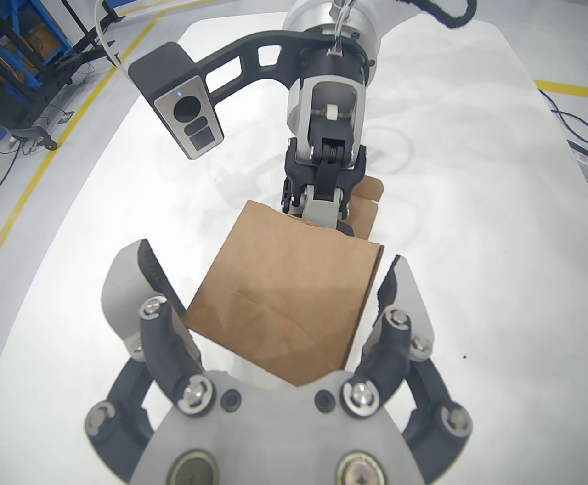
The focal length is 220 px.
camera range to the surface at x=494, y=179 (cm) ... 21.2
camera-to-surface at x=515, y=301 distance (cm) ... 16.6
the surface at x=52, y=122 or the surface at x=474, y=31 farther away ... surface at x=52, y=122
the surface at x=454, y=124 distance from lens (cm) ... 24.7
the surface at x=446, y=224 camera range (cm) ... 19.9
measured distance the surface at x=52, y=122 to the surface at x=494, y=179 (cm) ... 259.2
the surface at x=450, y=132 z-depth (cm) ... 24.3
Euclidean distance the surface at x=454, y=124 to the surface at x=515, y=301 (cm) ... 20.7
